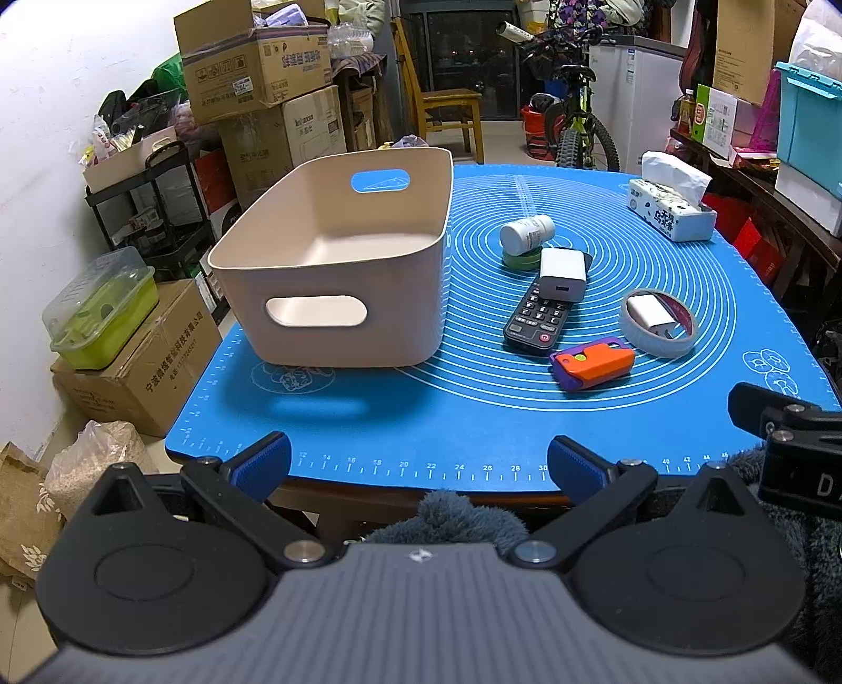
> will need to grip the white bottle at [521, 236], how wide is it
Measure in cm. A rough figure will do.
approximately 4 cm
> Please determine how far apart the white bottle at [521, 236] and the green container at [100, 310] are. Measure in cm. A rough figure will do.
approximately 99 cm
> Which would the camera see as farther away: the bicycle at [574, 131] or the tape roll at [671, 348]?
the bicycle
